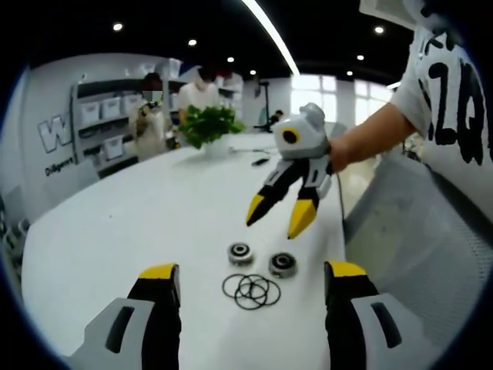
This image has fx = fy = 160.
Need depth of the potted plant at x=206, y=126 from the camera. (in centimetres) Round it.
76cm

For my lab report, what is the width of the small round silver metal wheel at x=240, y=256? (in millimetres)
40mm

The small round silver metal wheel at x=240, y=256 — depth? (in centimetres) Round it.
24cm

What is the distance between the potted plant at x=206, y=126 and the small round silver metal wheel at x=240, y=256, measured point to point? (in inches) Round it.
28in

